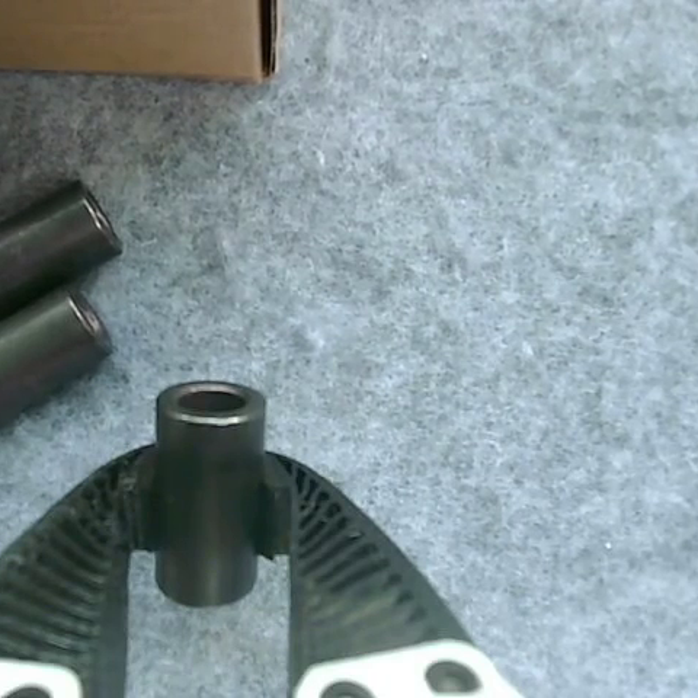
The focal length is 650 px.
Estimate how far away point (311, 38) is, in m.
0.152
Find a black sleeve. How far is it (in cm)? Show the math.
Location: (205, 466)
Endpoints: (201, 607), (215, 381)
Size in pixels = √((215 − 201)² + (607 − 381)²) = 226 px
Physical size ≈ 3.8 cm
Distance = focal length × physical size ÷ size in pixels = 650 × 3.8 ÷ 226 = 10.9 cm
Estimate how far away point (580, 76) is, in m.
0.150
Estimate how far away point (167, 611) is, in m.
0.142
